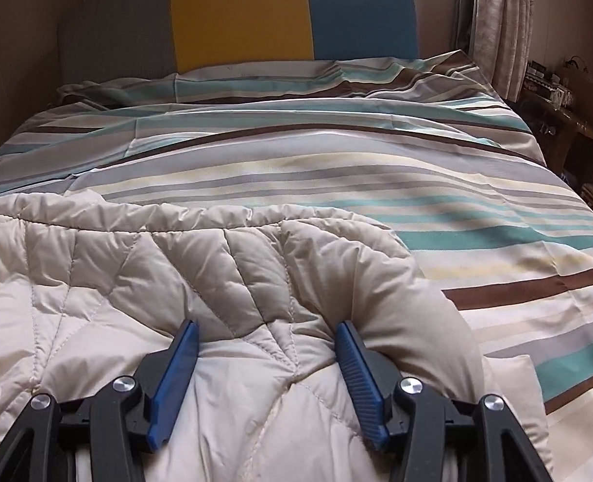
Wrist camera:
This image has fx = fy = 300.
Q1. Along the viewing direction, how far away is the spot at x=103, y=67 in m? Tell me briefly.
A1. The depth is 0.595 m.

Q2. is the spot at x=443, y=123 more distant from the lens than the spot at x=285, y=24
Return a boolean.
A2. false

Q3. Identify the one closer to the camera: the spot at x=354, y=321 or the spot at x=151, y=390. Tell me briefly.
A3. It's the spot at x=151, y=390.

